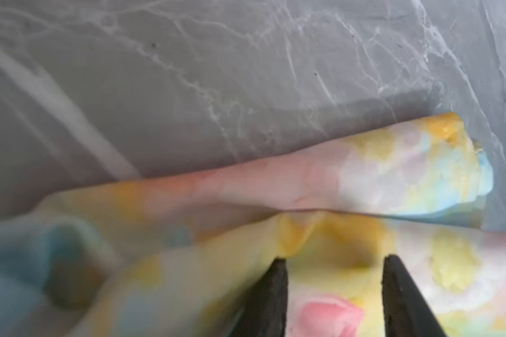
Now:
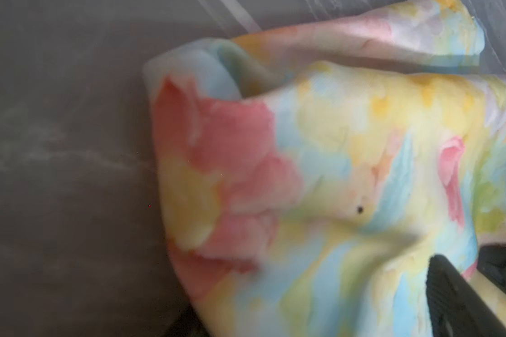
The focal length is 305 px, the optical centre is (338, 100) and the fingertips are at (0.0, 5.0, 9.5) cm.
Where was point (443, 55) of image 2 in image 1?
[420, 208]
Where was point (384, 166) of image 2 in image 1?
out of view
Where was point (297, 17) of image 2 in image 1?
[207, 158]
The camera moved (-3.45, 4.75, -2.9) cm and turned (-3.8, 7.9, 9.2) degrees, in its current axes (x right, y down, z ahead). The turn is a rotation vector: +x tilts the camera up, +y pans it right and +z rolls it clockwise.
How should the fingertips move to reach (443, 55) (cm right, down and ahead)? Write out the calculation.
Same point in image 1: (420, 208)
Lens distortion: small
With the camera's turn undone = (420, 208) rotated by (3.8, -7.9, -9.2) degrees = (389, 173)
Shift in y = 173 - 55 = 118 px
Pixels from centre = 173 - 100 = 73 px
Depth = (focal length * move down - pixels from centre * move ahead) / shift = (305 * 4.75 - 73 * (-2.9)) / 118 = (1448.75 - (-211.7)) / 118 = 1660.45 / 118 = 14.1 cm
Right of the camera = (x - centre x) * depth / focal length = (443 - 338) * 14.1 / 305 = 4.9 cm
Down from the camera = (y - centre y) * depth / focal length = (55 - 100) * 14.1 / 305 = -2.1 cm
Offset = (right, down, depth) - fingertips = (4.9, -2.1, 14.1) - (0.0, 5.0, 9.5) = (4.9, -7.1, 4.6) cm
Would the fingertips close on that exact spot? no
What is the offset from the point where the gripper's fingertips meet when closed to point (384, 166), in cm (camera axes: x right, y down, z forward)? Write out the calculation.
Same point in image 1: out of view, so can't triangulate
Depth: about 9.5 cm
Right of the camera: about 1.4 cm
Down from the camera: about 1.9 cm
Offset = (right, down, depth) - fingertips = (1.4, 1.9, 9.5) - (0.0, 5.0, 9.5) = (1.4, -3.1, 0.0) cm
Would the fingertips close on that exact spot? no
